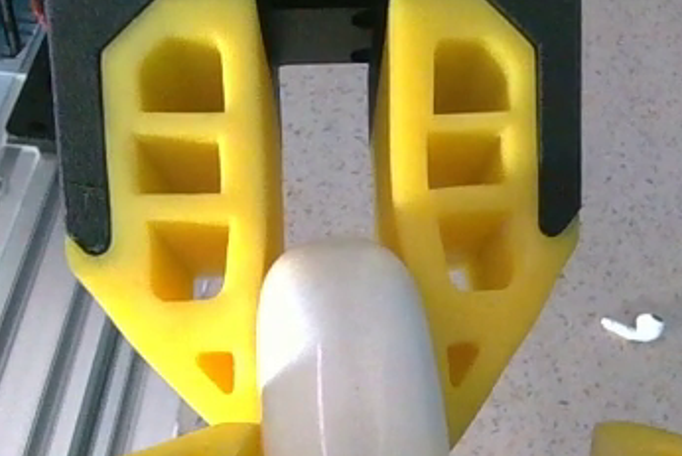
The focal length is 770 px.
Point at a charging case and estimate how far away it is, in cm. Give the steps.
Location: (351, 433)
Edge pixels: (263, 447), (445, 431)
Span in pixels = √((445 - 263)² + (447 - 431)²) = 183 px
Actual span ≈ 2.0 cm
Depth = focal length · actual span / span in pixels = 770 · 2.0 / 183 = 8.4 cm
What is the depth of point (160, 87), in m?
0.102
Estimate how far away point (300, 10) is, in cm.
13.9
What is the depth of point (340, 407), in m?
0.080
